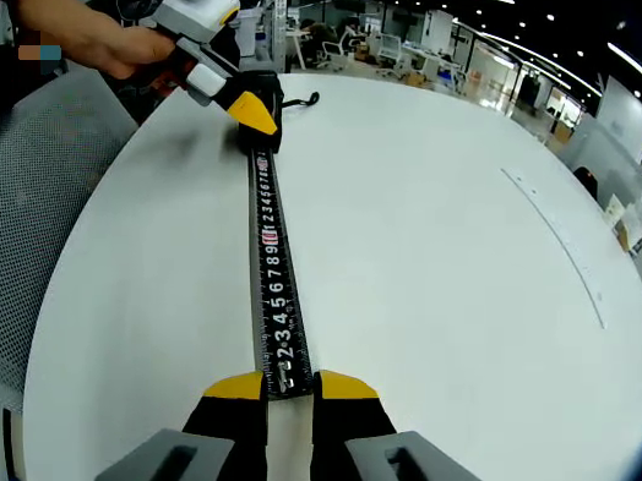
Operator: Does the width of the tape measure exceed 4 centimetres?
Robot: Nope
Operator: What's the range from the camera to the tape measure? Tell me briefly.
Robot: 11.4 centimetres.
